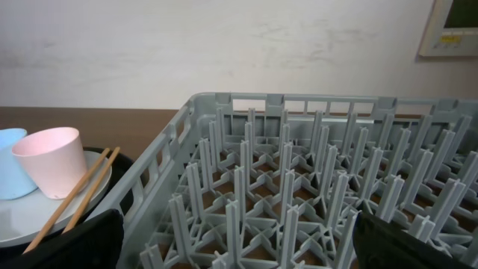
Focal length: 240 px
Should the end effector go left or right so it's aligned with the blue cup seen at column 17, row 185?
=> Hmm, left.
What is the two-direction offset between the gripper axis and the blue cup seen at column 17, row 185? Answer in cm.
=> Shift 31.2 cm left and 13.7 cm down.
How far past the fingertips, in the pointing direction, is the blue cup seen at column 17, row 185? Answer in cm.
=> 20.5 cm more.
